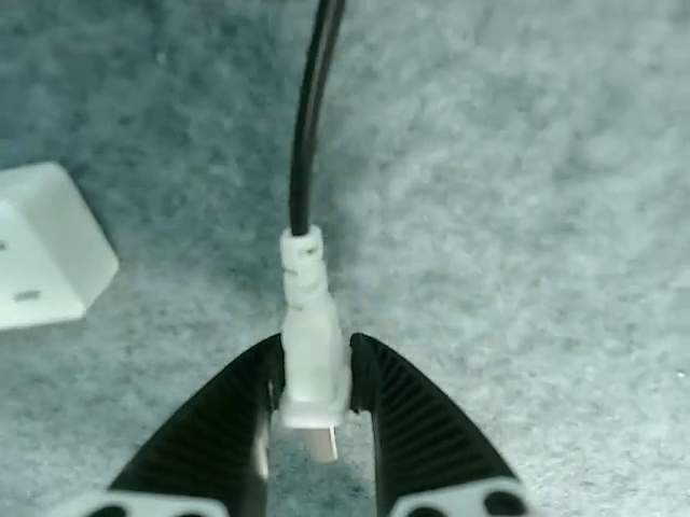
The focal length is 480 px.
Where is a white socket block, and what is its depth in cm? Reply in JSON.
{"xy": [58, 261], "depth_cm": 9.6}
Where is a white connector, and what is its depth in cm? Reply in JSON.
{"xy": [315, 404], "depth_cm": 11.1}
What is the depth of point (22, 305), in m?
0.100
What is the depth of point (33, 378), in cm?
14.4
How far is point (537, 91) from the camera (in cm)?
9.5
